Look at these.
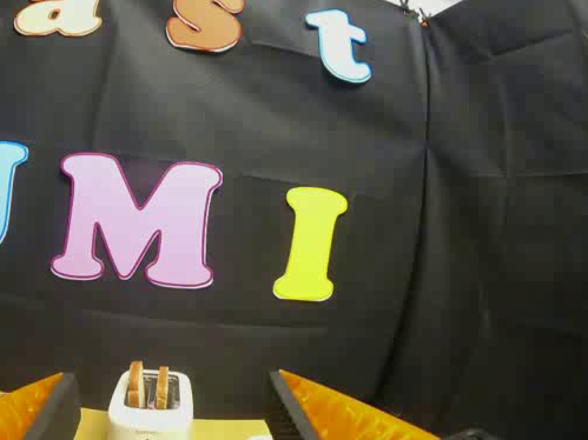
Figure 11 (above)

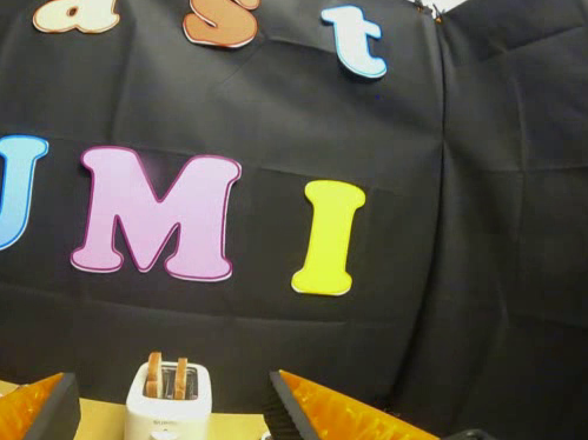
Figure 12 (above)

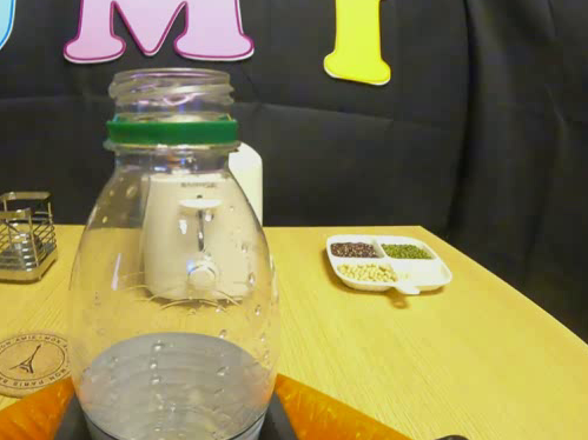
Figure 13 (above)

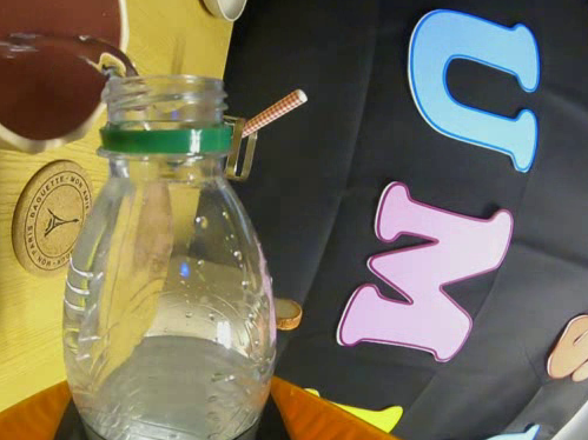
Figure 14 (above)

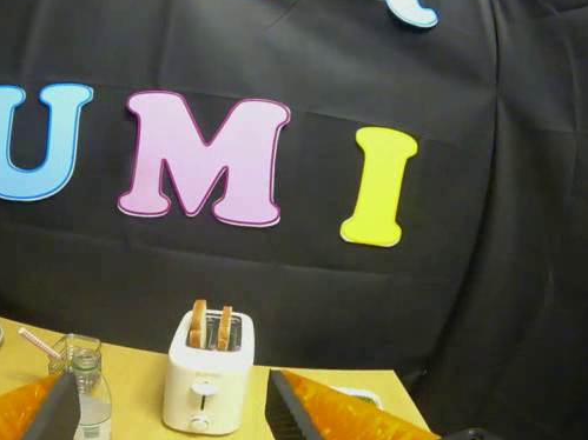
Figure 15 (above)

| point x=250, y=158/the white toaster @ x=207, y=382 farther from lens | point x=250, y=158 |
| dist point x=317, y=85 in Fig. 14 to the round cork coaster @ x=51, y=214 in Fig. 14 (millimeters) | 550 |
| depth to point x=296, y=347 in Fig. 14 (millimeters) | 729 |
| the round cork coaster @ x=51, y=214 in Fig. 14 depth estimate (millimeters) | 238 |
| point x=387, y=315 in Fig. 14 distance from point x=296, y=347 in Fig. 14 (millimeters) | 190 |
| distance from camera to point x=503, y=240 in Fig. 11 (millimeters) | 803 |
